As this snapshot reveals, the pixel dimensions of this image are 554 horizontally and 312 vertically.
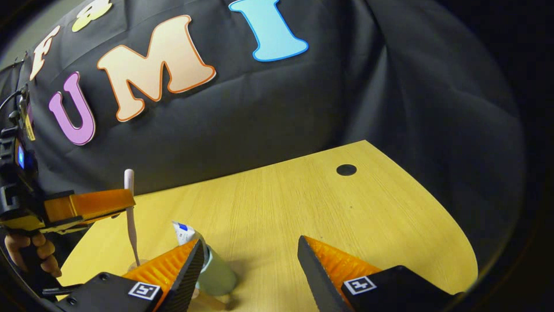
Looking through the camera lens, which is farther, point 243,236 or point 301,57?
point 301,57

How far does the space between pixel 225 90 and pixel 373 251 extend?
55.8cm

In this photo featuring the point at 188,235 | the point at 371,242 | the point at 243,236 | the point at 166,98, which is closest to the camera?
the point at 188,235

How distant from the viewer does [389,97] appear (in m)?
0.569

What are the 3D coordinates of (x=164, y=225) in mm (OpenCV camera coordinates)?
(-285, 203, 384)

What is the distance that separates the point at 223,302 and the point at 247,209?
9.59 inches

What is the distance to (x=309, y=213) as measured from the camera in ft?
1.165

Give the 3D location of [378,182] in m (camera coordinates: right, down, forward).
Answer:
(0.245, 0.067, 0.393)

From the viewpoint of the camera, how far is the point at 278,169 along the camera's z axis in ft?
1.823

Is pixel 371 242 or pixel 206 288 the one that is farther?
pixel 371 242

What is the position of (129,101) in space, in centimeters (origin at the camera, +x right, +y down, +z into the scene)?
(-45.4, -20.6, 42.8)

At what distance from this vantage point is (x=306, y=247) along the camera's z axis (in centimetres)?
12.3

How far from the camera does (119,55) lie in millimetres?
349

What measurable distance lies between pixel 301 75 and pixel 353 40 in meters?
0.281

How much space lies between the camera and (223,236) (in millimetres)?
331

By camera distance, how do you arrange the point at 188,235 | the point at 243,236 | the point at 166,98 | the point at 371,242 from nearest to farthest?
the point at 188,235, the point at 371,242, the point at 243,236, the point at 166,98

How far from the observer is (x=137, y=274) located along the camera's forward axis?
6.5 cm

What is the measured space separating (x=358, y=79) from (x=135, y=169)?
2.861ft

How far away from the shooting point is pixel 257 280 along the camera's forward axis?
0.227m

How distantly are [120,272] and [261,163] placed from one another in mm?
553

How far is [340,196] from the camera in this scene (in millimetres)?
382

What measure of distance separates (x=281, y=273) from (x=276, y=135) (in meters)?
0.442

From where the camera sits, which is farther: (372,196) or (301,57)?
(301,57)
